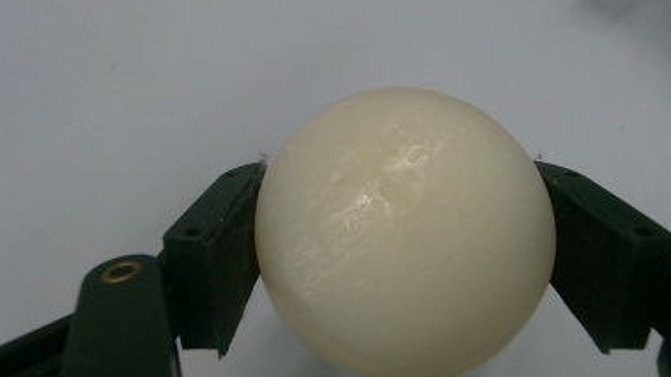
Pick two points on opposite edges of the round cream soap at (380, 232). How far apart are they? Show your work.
Actual size: about 6.1 cm
Edge pixels: (255, 232), (553, 232)
Apparent size = 553 - 255 = 298 px
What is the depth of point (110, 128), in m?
0.18
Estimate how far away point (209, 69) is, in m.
0.20
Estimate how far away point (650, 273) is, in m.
0.07
